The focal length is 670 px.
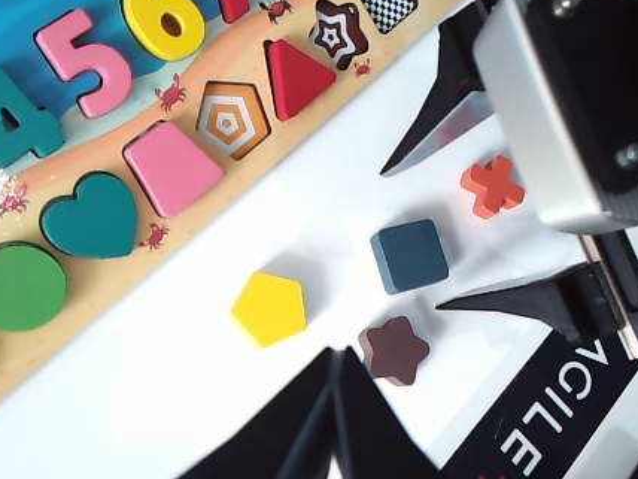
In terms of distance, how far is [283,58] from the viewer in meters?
0.322

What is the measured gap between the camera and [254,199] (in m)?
0.325

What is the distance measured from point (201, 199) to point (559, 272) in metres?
0.160

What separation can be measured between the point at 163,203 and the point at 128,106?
1.69 inches

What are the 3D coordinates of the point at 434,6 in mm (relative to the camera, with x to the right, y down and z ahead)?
(64, -128, 376)

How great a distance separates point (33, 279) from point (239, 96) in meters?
0.120

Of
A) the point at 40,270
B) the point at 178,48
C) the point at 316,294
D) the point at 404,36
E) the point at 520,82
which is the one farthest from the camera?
the point at 404,36

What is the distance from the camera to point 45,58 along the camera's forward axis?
281 millimetres

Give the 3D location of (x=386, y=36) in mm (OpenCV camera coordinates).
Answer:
(36, -107, 360)

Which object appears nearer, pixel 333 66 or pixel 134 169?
pixel 134 169

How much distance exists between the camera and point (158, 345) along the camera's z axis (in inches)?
11.72

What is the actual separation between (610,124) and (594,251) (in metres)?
0.105

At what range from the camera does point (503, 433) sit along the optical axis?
37.4cm

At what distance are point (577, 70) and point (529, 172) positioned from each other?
2.8 cm

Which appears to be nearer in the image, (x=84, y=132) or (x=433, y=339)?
(x=84, y=132)

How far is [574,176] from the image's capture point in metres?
0.165

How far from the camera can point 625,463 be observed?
39.8 cm

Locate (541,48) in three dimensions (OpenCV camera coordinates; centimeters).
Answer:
(5.7, -4.8, 17.0)

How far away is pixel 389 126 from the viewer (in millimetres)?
357

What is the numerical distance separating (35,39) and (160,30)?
48 millimetres

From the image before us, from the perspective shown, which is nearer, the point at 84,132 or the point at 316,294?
the point at 84,132

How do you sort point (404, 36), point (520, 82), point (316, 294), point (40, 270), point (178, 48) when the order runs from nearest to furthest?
point (520, 82), point (40, 270), point (178, 48), point (316, 294), point (404, 36)

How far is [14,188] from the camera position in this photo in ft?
0.904
